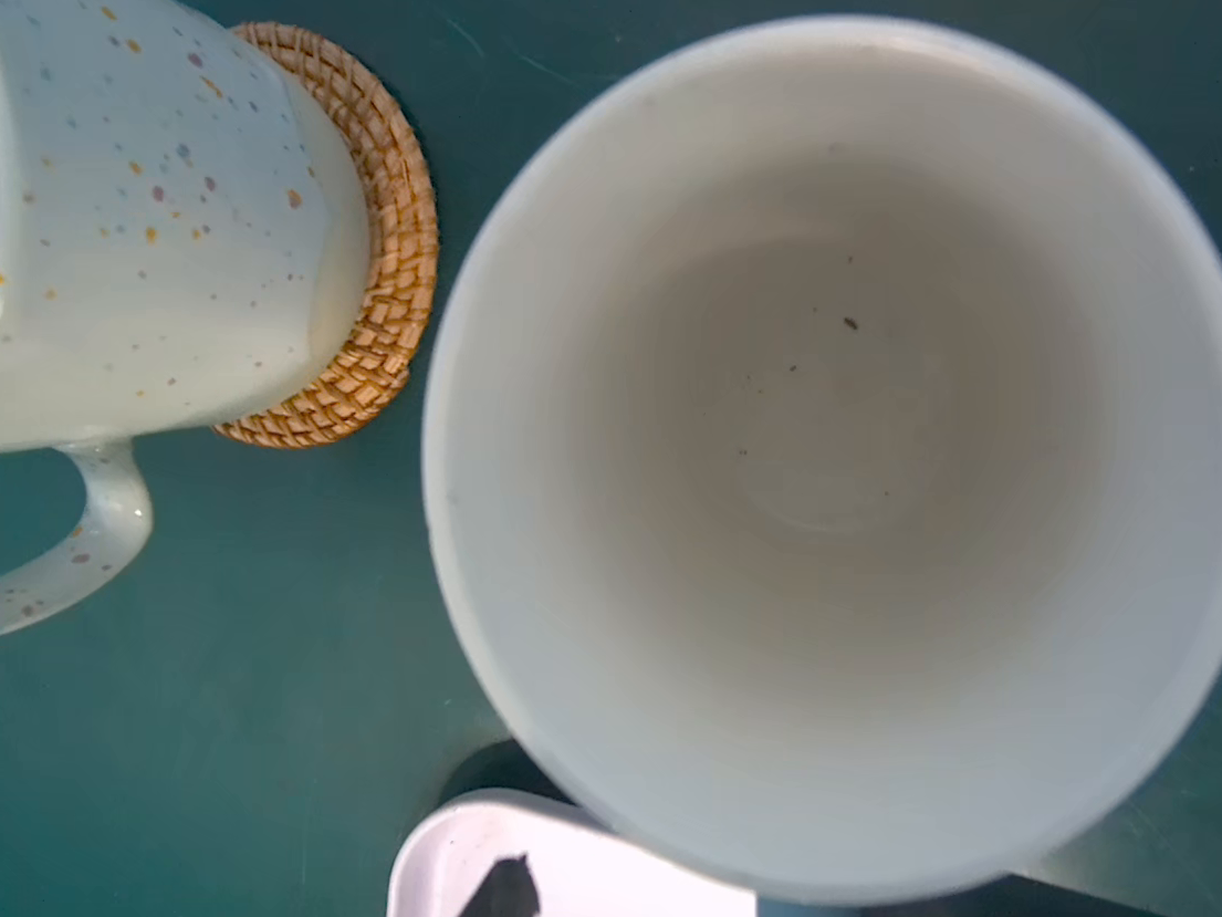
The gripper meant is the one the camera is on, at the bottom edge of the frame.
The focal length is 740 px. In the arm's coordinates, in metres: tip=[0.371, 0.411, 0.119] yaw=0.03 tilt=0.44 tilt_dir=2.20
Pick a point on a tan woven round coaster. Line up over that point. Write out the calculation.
Tan woven round coaster: pixel (363, 376)
Spot straight below the gripper: (774, 638)
Offset right in the image ≈ -0.111 m
Offset up in the image ≈ 0.062 m
Image right, in the arm's axes = (cos(yaw), sin(yaw)) = (cos(0.03), sin(0.03)) = (1.000, 0.030)
Image up, in the arm's axes = (-sin(yaw), cos(yaw)) = (-0.030, 1.000)
Move = offset right · image right + offset up · image up = -0.111 · (1.000, 0.030) + 0.062 · (-0.030, 1.000) = (-0.113, 0.059) m
Goal = tip + move = (0.371, 0.411) + (-0.113, 0.059) = (0.258, 0.470) m
Distance to move = √((-0.113)² + 0.059²) = 0.127 m
Lined up to begin with (within 0.02 m)? 0.127 ≥ 0.02, so no
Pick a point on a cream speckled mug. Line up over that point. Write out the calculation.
Cream speckled mug: pixel (69, 270)
Spot straight below the gripper: (774, 638)
Offset right in the image ≈ -0.097 m
Offset up in the image ≈ 0.076 m
Image right, in the arm's axes = (cos(yaw), sin(yaw)) = (cos(0.03), sin(0.03)) = (1.000, 0.030)
Image up, in the arm's axes = (-sin(yaw), cos(yaw)) = (-0.030, 1.000)
Move = offset right · image right + offset up · image up = -0.097 · (1.000, 0.030) + 0.076 · (-0.030, 1.000) = (-0.099, 0.073) m
Goal = tip + move = (0.371, 0.411) + (-0.099, 0.073) = (0.272, 0.484) m
Distance to move = √((-0.099)² + 0.073²) = 0.123 m
Lined up to begin with (within 0.02 m)? 0.123 ≥ 0.02, so no
